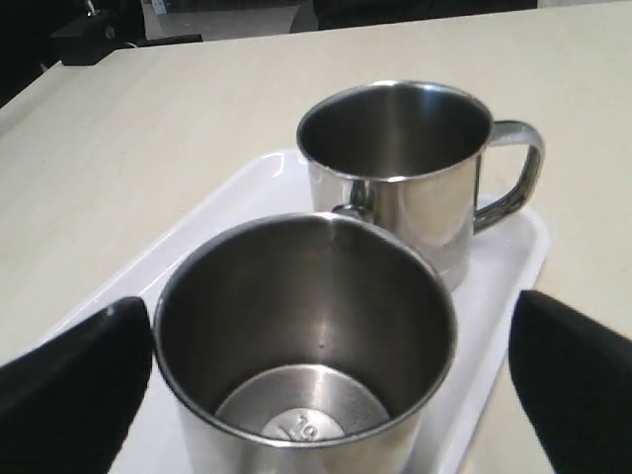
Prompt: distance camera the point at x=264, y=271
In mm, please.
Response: 171 mm.

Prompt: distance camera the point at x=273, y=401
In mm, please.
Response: 190 mm.

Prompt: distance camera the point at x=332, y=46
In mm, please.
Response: 499 mm.

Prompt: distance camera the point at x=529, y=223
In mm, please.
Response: 265 mm.

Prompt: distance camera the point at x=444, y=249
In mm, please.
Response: 212 mm.

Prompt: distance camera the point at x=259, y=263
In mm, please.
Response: 169 mm.

